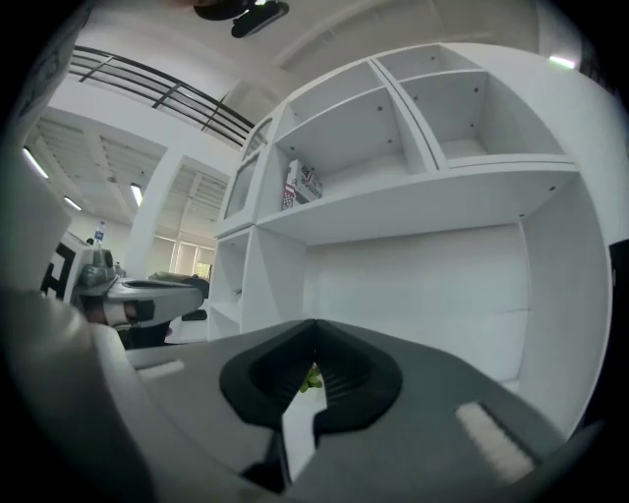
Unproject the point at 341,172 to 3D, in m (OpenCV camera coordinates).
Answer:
(0.100, -0.315, 0.565)

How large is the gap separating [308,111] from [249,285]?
2.559ft

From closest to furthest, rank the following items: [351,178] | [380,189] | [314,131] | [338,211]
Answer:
[380,189]
[338,211]
[314,131]
[351,178]

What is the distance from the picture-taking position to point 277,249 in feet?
1.43

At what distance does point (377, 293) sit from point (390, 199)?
0.30 metres

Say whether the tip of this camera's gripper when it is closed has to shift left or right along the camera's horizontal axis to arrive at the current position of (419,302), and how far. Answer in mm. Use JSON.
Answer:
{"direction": "right", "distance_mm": 288}

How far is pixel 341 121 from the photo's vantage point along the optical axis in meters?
0.36

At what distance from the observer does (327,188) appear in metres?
0.59

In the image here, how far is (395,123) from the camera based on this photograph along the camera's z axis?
1.095 ft

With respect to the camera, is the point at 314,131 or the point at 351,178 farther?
the point at 351,178

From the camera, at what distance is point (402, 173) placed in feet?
1.36

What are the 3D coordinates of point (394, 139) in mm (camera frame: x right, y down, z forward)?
(256, -361, 393)

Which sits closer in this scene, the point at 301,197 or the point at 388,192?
the point at 388,192

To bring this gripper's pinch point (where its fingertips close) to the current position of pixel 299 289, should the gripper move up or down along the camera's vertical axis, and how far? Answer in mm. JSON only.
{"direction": "down", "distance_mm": 86}

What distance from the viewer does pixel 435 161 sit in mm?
162

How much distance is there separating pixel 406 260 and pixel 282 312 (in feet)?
1.30

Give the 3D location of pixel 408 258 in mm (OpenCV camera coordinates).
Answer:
(264, 29, 390)

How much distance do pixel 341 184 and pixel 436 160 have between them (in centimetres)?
42.2

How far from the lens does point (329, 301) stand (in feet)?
1.72

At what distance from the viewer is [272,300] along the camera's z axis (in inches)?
15.78

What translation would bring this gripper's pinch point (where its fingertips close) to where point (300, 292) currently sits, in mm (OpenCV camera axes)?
(-51, 97, 393)

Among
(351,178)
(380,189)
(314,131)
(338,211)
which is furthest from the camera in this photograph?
(351,178)

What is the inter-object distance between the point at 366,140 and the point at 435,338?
2.077ft

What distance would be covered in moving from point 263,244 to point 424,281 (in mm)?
454

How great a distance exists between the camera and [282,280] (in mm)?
439

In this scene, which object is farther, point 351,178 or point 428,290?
point 351,178

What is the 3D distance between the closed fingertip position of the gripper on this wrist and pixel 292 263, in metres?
0.38
